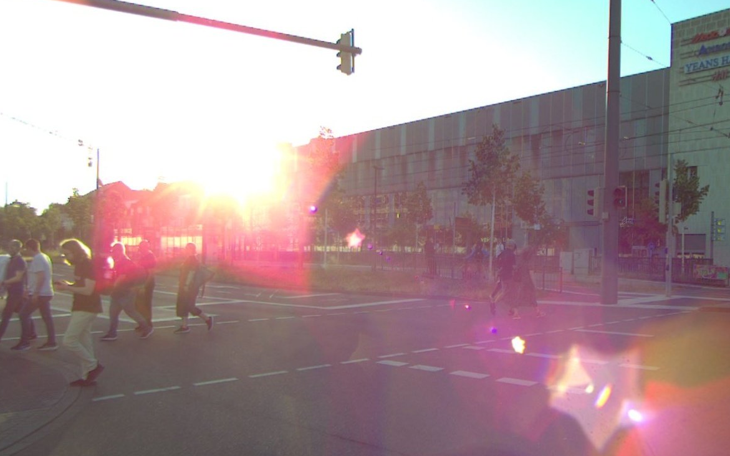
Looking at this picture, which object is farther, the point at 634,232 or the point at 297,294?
the point at 634,232

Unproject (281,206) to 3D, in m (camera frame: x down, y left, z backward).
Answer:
(-1.95, 8.08, -61.48)

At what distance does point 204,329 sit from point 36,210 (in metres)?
73.0

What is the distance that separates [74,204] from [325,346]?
184 ft

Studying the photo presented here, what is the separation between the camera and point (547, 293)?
1966 cm

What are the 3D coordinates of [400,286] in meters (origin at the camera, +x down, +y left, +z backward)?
(1.98, -1.27, -21.65)

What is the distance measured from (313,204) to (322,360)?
24404 mm

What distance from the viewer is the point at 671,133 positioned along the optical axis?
170ft

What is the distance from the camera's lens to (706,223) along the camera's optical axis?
161ft

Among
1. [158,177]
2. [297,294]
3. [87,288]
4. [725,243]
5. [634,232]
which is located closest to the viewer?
[87,288]

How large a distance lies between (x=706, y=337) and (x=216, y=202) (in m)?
30.0

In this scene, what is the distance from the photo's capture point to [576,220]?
5865cm

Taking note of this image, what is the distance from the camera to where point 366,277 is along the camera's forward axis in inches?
1003

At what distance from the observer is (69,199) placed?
59.3m

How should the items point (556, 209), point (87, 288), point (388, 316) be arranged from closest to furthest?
point (87, 288) < point (388, 316) < point (556, 209)

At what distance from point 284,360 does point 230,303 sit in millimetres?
9406

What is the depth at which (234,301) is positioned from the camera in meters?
18.4

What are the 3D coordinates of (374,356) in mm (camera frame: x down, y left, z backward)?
(1825, -160, -9011)

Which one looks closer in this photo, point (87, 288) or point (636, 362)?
point (87, 288)

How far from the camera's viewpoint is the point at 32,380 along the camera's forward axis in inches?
303

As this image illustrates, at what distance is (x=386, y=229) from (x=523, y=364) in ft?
214

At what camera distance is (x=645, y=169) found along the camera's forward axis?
5476 cm

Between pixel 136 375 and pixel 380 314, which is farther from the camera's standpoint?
pixel 380 314
